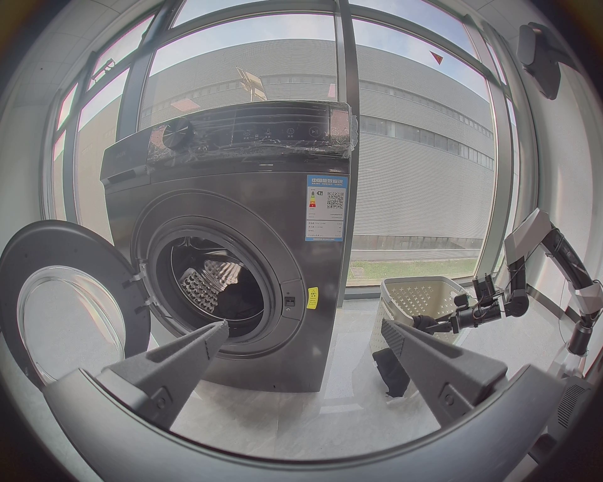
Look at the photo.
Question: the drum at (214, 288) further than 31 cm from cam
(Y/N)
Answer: Y

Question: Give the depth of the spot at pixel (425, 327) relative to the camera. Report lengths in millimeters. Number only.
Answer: 375

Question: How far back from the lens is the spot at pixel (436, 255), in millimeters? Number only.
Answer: 1013

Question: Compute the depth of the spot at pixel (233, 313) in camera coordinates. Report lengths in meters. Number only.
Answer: 0.467

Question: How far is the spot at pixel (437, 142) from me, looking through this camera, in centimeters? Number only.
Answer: 76.4

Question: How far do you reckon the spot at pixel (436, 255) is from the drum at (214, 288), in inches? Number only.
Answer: 56.0

